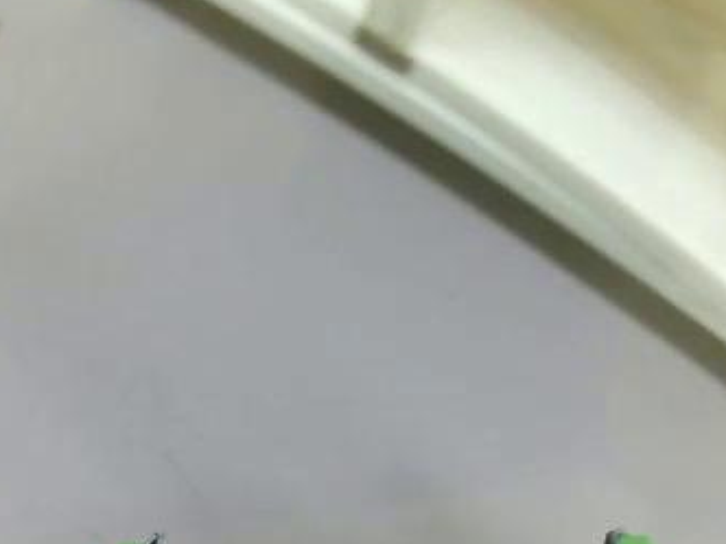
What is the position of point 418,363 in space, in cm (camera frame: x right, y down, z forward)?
(2.0, 3.3, 28.1)

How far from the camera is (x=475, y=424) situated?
27.8 centimetres

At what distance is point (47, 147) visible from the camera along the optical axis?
0.284 metres

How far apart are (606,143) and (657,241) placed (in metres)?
0.034

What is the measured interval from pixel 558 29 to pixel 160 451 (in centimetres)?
19.3

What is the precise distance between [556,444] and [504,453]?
2.1cm

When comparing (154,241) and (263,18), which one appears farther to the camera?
(154,241)

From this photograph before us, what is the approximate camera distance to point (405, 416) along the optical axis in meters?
0.276

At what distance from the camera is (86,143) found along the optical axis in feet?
0.941

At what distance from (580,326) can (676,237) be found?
0.235ft

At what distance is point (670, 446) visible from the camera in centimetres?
28.6

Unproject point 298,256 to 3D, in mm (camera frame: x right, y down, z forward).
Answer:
(-23, -6, 286)

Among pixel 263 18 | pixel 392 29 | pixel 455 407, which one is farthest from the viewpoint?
pixel 455 407

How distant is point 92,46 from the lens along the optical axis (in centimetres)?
29.7

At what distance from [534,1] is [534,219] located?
0.294 feet

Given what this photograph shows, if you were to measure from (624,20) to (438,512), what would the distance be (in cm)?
18.1

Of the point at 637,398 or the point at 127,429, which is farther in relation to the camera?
the point at 637,398

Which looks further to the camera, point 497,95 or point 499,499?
point 499,499

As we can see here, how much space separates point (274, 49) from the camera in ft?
1.004

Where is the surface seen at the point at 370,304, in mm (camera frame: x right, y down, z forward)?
(3, 12, 285)

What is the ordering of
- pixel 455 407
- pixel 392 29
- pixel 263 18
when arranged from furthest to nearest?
pixel 455 407, pixel 263 18, pixel 392 29

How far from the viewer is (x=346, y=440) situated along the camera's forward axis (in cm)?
27.1

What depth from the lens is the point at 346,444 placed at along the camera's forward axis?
0.271 m
